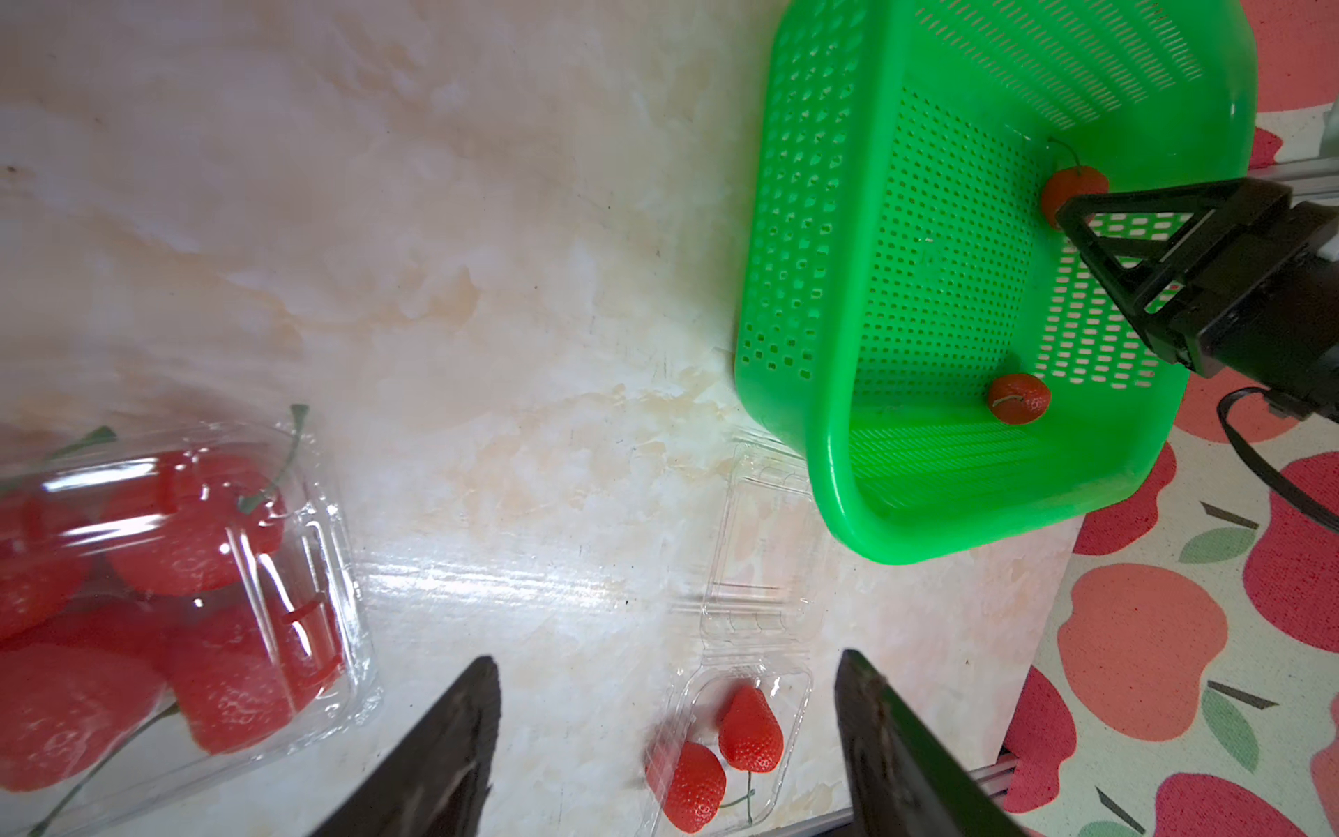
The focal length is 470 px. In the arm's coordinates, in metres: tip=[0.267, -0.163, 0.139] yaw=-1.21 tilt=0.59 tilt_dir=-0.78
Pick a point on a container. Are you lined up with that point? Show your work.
Container: pixel (188, 649)
Spot straight below the gripper: (508, 475)
Error right in the image ≈ -0.095 m
Error up in the image ≈ -0.016 m
Image right, in the arm's axes = (cos(yaw), sin(yaw)) = (cos(-1.21), sin(-1.21)) = (0.353, -0.936)
Image up, in the arm's axes = (-sin(yaw), cos(yaw)) = (0.936, 0.353)
Move = error right × image right + error up × image up = -0.095 × (0.353, -0.936) + (-0.016) × (0.936, 0.353) = (-0.049, 0.083) m
New position = tip + move = (0.267, -0.163) + (-0.049, 0.083) = (0.218, -0.080) m
Length of the move = √((-0.049)² + 0.083²) = 0.096 m
Lined up (within 0.02 m)? 0.096 ≥ 0.02, so no
